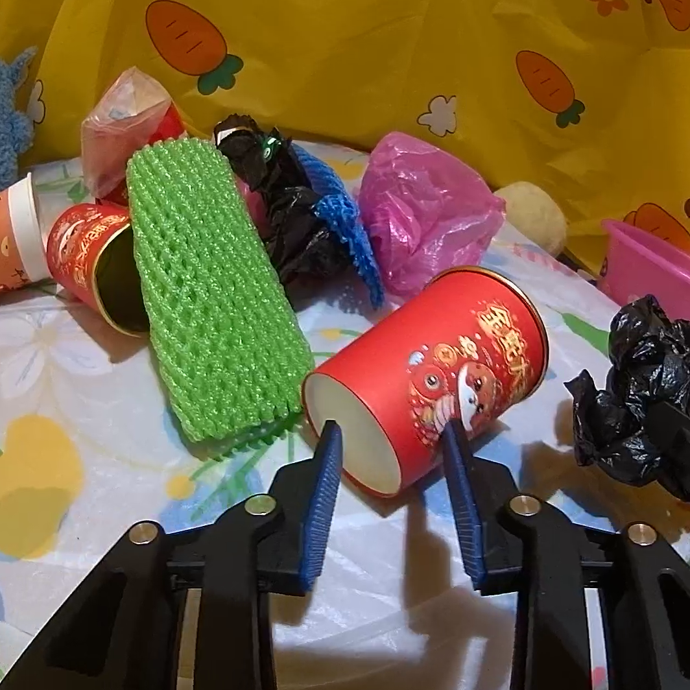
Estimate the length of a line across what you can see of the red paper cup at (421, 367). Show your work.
Physical size ≈ 5.3 cm
Endpoints: (384, 319), (474, 437)
Size in pixels = √((474 − 384)² + (437 − 319)²) = 148 px
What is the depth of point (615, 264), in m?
0.382
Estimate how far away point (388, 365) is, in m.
0.125
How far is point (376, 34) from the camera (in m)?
0.369
